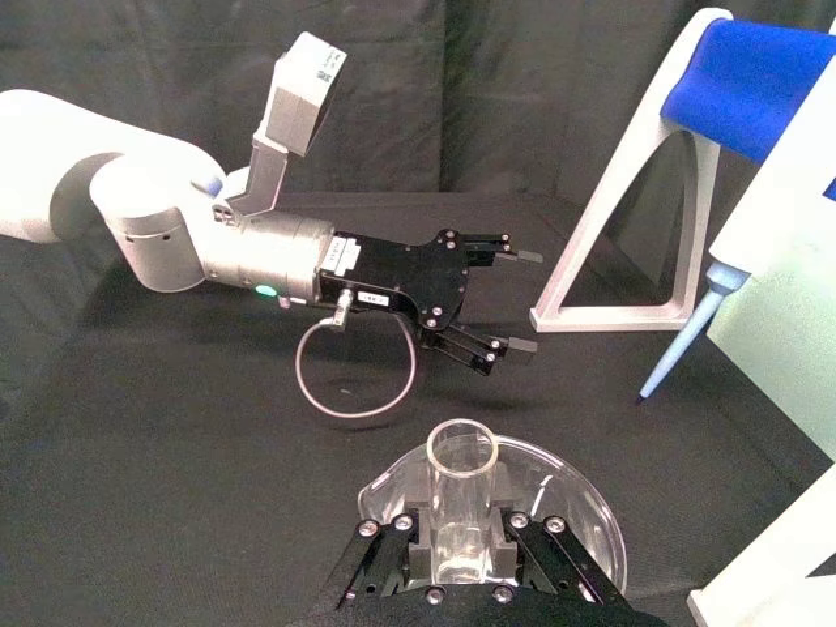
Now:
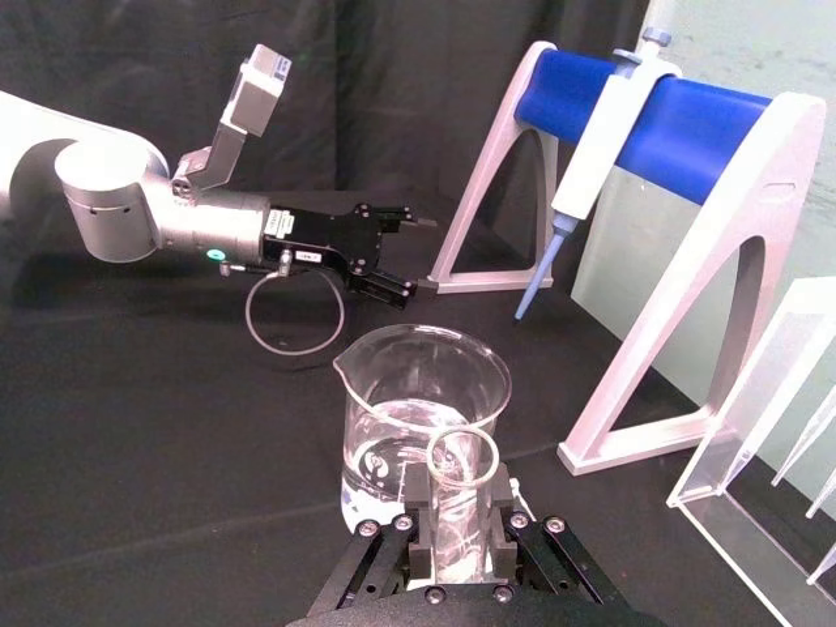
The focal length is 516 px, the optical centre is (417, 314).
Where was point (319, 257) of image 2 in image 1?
[386, 301]
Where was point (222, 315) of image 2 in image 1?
[287, 347]
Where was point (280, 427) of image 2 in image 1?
[321, 512]
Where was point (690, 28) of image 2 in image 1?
out of view
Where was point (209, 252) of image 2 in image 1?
[258, 288]
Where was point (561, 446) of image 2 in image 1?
[694, 595]
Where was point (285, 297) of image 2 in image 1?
[356, 328]
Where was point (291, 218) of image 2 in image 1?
[357, 249]
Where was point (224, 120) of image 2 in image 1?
[258, 136]
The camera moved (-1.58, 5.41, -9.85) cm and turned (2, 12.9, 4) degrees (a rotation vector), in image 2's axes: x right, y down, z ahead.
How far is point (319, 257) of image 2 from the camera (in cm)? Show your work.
Same point in image 1: (386, 301)
Lens distortion: small
Without the rotation = (386, 301) rotated by (-2, -12.9, -4) degrees = (266, 325)
Disparity in y = 325 - 257 = 68 px
Pixels from centre = 325 - 314 = 11 px
Depth = (focal length · move down - pixels from centre · move ahead) / disparity = (516 · 5.41 - 11 · (-9.85)) / 68 = (2791.56 - (-108.35)) / 68 = 2899.91 / 68 = 42.6 cm
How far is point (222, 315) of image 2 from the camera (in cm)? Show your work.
Same point in image 1: (287, 347)
Lens distortion: small
Without the rotation = (287, 347) rotated by (-2, -12.9, -4) degrees = (157, 383)
Disparity in y = 383 - 315 = 68 px
Pixels from centre = 383 - 314 = 69 px
Depth = (focal length · move down - pixels from centre · move ahead) / disparity = (516 · 5.41 - 69 · (-9.85)) / 68 = (2791.56 - (-679.65)) / 68 = 3471.21 / 68 = 51.0 cm
